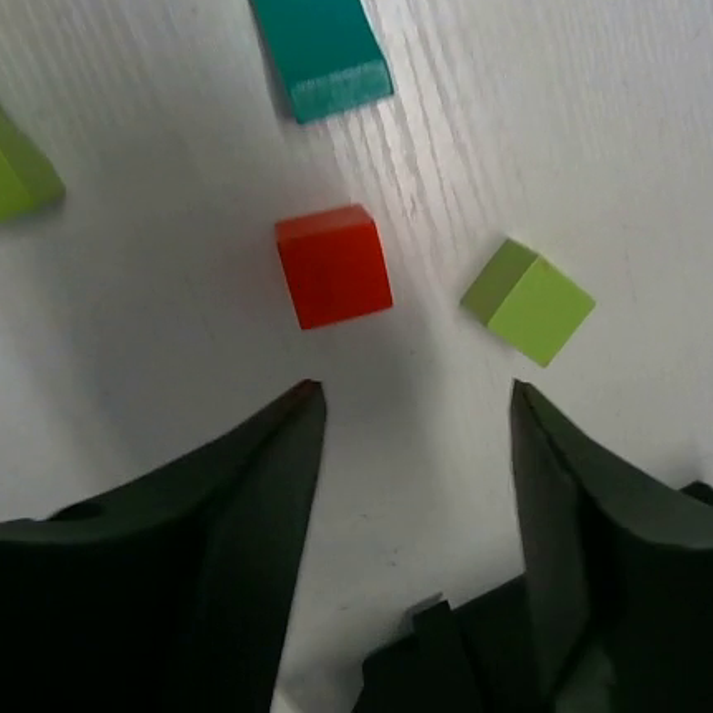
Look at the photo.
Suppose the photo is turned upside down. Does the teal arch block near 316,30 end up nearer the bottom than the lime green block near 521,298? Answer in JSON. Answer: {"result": "yes"}
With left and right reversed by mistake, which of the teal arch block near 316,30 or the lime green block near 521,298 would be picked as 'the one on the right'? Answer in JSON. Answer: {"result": "the teal arch block"}
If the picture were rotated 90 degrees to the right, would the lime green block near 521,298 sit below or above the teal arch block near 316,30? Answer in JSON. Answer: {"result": "below"}
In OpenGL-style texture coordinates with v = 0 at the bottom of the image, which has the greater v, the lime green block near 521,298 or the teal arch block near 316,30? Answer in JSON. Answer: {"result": "the teal arch block"}
